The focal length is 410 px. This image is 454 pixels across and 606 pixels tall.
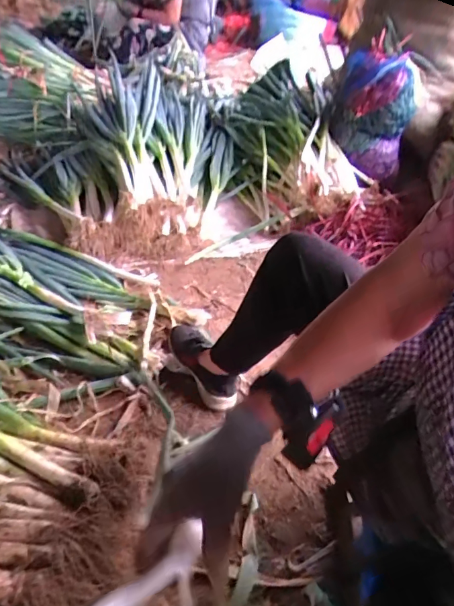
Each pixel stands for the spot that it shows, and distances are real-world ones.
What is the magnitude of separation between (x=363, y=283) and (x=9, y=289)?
3.208 feet

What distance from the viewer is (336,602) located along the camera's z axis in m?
0.636

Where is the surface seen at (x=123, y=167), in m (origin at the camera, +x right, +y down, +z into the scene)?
(-0.343, -0.447, 1.366)

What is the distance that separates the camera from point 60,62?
188.3 centimetres

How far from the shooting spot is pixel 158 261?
126.3 centimetres

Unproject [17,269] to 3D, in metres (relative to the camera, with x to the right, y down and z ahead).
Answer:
(-0.584, -0.094, 1.150)

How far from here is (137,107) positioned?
4.881 feet

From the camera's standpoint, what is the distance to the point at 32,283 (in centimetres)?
111.2

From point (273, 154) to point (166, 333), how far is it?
84.8 centimetres

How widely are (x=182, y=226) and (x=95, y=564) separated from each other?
949 millimetres

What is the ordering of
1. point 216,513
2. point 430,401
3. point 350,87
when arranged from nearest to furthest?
point 430,401 → point 216,513 → point 350,87

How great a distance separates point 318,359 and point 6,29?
2258mm

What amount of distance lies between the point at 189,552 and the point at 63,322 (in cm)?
74.2

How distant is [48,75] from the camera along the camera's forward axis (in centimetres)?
184.2

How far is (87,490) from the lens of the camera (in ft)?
2.216

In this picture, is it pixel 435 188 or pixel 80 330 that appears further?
pixel 435 188

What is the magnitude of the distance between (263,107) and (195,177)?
15.89 inches

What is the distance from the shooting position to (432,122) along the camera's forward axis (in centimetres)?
152.6

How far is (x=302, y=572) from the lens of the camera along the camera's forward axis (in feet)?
2.230

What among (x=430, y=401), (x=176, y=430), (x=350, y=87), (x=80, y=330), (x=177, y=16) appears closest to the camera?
(x=430, y=401)

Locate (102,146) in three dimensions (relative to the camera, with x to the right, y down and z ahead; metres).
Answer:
(-0.439, -0.552, 1.456)

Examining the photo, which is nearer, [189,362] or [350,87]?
[189,362]

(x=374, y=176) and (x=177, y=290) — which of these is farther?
(x=374, y=176)
